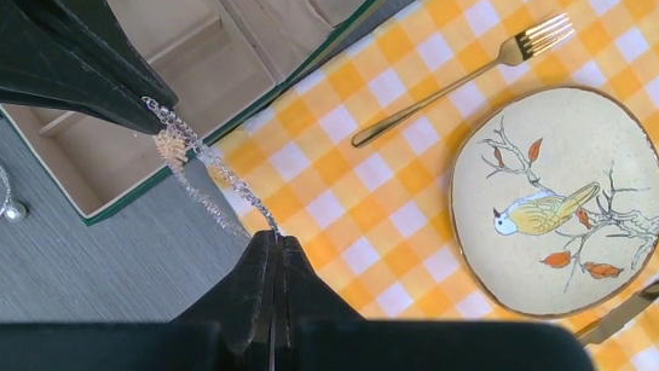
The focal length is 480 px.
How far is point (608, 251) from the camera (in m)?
0.420
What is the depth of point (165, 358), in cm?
3.3
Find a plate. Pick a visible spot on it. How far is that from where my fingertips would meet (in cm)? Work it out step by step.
Where the fingertips would meet: at (274, 244), depth ≈ 14.9 cm
Plate: at (524, 248), depth ≈ 41.5 cm
Ahead = object depth - fingertip depth = 41.5 - 14.9 = 26.6 cm
Right of the fingertips ≈ 21.5 cm
Down from the fingertips ≈ 3.6 cm
Distance = √(ahead² + right² + down²) = √(26.6² + 21.5² + 3.6²) = 34.4 cm
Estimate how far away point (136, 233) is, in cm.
38.8
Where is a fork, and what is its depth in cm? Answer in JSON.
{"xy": [513, 52], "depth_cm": 41.1}
